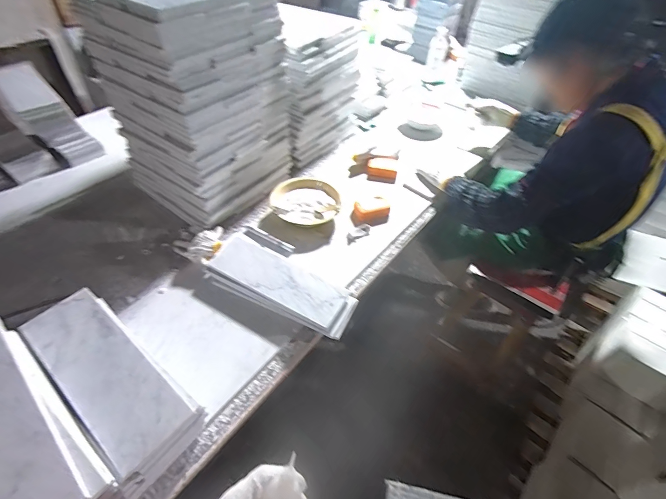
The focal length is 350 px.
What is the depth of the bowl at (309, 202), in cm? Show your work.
Edges: (269, 202), (341, 202)
Physical span ≈ 19.3 cm
Span in pixels = 341 - 269 = 72 px
Depth = focal length * physical span / span in pixels = 350 * 19.3 / 72 = 93.8 cm
